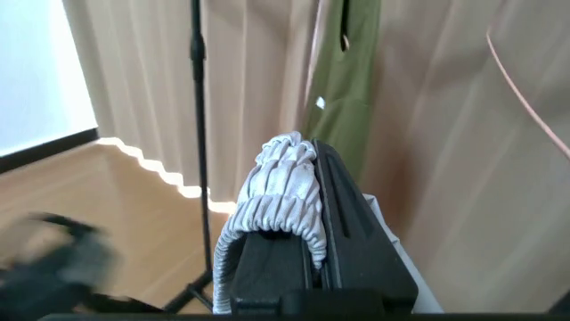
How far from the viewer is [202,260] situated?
1.024 meters

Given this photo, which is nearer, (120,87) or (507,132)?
(507,132)

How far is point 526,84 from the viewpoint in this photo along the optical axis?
47.5 centimetres

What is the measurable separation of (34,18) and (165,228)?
1.100 meters

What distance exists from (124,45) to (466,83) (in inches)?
37.76

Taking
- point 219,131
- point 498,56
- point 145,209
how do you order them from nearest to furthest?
1. point 498,56
2. point 219,131
3. point 145,209

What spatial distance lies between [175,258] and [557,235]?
1048 millimetres

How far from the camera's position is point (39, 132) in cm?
148.7

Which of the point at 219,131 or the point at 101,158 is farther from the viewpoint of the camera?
the point at 101,158

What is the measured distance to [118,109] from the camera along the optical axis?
1.099 meters

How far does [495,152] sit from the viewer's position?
540 mm

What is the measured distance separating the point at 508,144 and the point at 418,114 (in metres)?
0.168

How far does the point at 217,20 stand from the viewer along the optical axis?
69.8 cm

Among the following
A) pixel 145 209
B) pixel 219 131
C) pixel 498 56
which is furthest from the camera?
pixel 145 209

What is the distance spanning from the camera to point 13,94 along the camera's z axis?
4.451ft

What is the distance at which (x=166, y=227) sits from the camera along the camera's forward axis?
1.117m

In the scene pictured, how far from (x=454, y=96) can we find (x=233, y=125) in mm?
552

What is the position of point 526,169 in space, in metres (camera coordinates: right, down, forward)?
(0.455, 0.018, 0.527)

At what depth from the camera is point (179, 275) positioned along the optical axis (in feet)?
3.183

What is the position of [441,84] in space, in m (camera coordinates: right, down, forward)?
(0.299, -0.143, 0.538)

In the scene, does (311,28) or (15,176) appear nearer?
(311,28)

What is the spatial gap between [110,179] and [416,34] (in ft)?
4.412

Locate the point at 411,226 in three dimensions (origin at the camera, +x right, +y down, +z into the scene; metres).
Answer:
(0.317, 0.162, 0.702)
